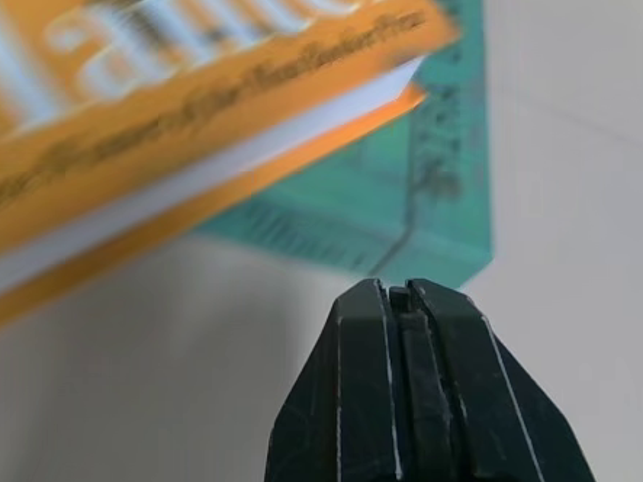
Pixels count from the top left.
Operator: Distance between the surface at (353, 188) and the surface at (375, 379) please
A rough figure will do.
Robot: 4 inches.
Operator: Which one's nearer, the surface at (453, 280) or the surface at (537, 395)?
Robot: The surface at (537, 395).
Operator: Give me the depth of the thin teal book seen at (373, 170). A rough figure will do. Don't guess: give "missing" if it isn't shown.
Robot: 6 inches.
